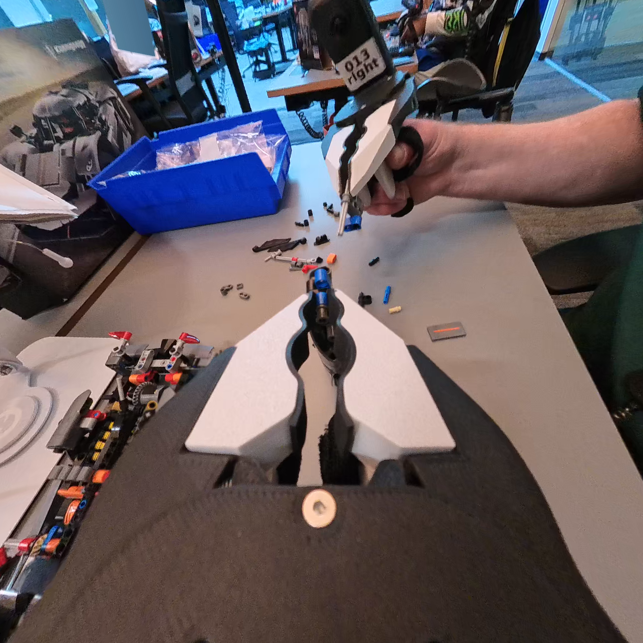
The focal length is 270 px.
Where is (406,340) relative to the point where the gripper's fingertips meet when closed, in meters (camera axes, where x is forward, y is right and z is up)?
(0.117, 0.085, -0.035)

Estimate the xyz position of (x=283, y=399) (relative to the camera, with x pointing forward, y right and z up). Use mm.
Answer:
(75, -11, -22)

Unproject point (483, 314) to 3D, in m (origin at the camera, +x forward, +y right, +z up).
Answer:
(0.271, 0.163, 0.007)

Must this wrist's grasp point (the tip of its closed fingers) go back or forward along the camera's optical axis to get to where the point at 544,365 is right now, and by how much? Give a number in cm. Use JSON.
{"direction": "forward", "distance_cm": 7.8}

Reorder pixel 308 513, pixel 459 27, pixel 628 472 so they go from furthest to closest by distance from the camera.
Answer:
pixel 459 27, pixel 628 472, pixel 308 513

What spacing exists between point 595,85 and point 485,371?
11.917 ft

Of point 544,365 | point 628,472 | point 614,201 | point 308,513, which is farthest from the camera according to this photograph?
point 614,201

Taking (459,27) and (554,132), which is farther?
(459,27)

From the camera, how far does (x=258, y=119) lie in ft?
1.70

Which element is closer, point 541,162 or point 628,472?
point 628,472

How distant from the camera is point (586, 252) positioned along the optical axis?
1.183 ft

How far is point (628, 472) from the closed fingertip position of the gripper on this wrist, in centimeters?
23.4

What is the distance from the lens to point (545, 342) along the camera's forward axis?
0.24 m

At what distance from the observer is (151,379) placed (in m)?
0.27

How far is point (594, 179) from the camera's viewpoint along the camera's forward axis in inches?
11.90

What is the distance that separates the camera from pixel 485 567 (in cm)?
4.2

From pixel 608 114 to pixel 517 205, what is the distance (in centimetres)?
154.3

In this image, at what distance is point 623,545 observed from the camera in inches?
6.24

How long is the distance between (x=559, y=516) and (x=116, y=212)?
0.69m

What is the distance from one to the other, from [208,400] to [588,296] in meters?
1.43

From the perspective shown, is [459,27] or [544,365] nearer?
[544,365]

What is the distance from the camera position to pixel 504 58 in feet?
5.15

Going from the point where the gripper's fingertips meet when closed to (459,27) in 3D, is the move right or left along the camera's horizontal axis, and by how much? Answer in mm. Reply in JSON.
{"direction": "right", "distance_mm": 674}

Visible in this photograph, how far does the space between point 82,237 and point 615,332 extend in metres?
0.67

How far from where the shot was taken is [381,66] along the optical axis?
25.7cm

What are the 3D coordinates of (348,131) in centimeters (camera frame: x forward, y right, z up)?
(24.6, 2.4, 17.4)

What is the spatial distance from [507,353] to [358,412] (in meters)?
0.23
